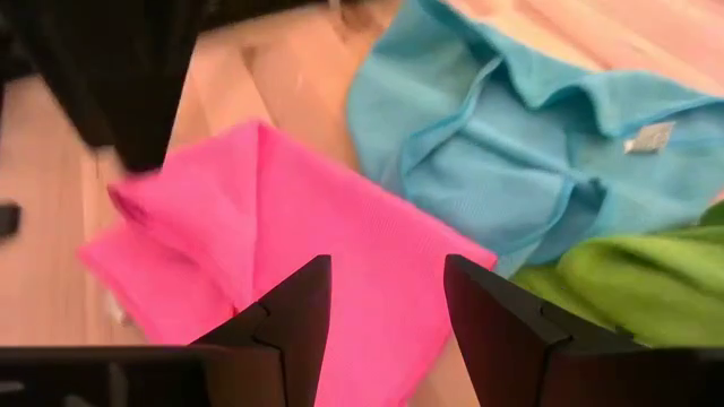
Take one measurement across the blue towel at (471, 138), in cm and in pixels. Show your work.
Real size ≈ 22.3 cm
Opposite edges: (349, 96), (697, 215)
Apparent size = √((697 - 349)² + (215 - 96)²) = 368 px
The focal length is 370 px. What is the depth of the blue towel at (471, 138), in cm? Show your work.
Distance = focal length × real size / apparent size = 370 × 22.3 / 368 = 22.4 cm
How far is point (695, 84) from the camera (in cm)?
29.3
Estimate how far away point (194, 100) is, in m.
0.299
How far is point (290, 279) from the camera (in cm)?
8.6
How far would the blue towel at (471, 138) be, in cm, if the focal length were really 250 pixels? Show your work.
Distance = focal length × real size / apparent size = 250 × 22.3 / 368 = 15.1 cm
